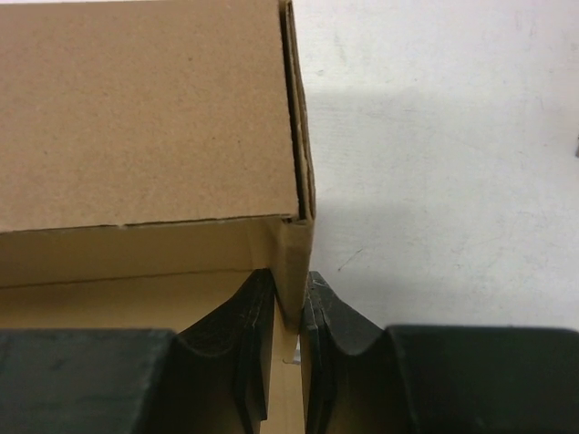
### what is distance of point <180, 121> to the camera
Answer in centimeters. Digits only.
8.3

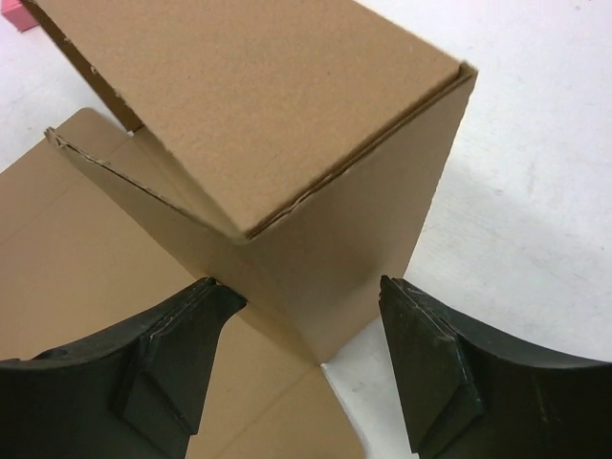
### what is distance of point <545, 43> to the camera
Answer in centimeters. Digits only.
28.8

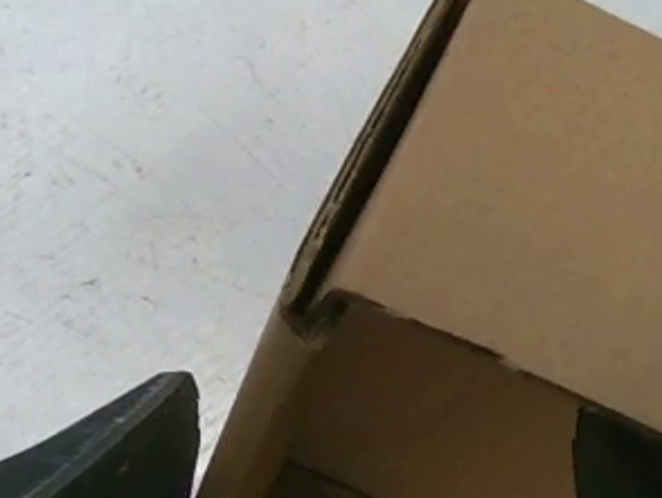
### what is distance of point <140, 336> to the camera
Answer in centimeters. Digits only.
26.6

